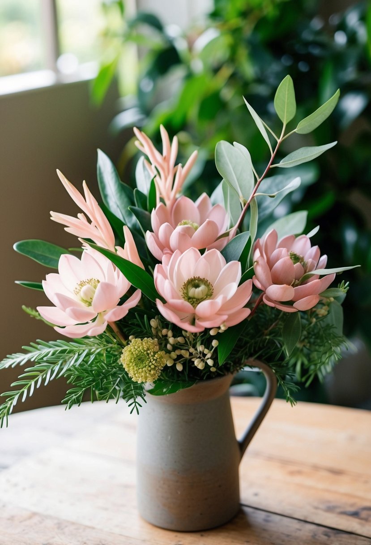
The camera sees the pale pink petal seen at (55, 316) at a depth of 42 inches.
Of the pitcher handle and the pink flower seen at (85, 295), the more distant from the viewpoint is the pitcher handle.
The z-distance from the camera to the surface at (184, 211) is 46 inches.
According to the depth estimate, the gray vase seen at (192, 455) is 46 inches from the camera.
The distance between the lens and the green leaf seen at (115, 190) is 47 inches.
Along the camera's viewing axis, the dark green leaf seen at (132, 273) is 42 inches out.
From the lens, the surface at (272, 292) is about 41 inches away.
